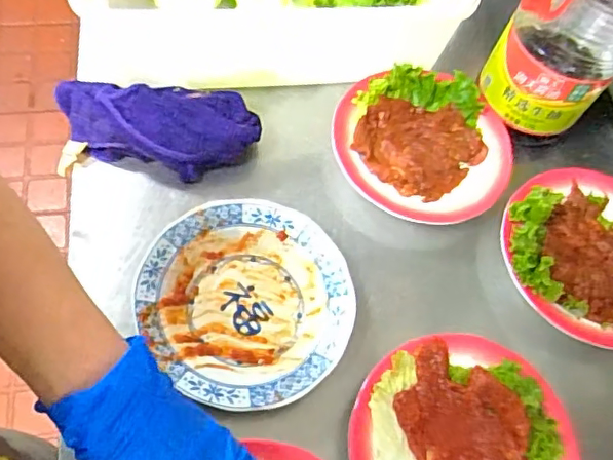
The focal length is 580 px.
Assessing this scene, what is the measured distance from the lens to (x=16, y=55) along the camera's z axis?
1474 millimetres

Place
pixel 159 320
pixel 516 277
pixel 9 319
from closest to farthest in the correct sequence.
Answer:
pixel 9 319 < pixel 159 320 < pixel 516 277

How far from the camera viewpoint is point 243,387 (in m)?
0.425

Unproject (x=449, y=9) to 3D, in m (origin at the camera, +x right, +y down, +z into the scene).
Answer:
(0.127, -0.195, 0.513)

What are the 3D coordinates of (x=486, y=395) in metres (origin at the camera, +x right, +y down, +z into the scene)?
(0.138, 0.127, 0.443)

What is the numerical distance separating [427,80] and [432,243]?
15.9cm

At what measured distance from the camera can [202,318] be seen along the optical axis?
1.503 feet

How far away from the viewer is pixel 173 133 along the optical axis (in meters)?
0.495

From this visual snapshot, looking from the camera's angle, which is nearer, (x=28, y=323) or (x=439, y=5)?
(x=28, y=323)

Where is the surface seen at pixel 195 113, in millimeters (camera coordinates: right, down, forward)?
(-95, -100, 497)

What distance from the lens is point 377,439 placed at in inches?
16.49

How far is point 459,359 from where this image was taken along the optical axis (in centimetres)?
45.3

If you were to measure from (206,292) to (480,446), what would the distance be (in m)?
0.241

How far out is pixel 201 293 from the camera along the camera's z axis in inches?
18.39

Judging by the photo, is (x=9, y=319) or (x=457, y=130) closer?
(x=9, y=319)

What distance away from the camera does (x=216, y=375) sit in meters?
0.430

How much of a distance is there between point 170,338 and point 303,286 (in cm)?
11.4

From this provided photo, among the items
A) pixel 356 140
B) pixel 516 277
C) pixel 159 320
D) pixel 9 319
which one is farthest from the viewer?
pixel 356 140

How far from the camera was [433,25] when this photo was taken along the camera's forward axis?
52.7 cm

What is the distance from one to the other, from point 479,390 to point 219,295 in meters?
0.216

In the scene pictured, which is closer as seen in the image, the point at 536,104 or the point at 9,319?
the point at 9,319

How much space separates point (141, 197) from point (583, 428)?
416 mm

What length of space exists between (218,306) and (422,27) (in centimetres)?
30.9
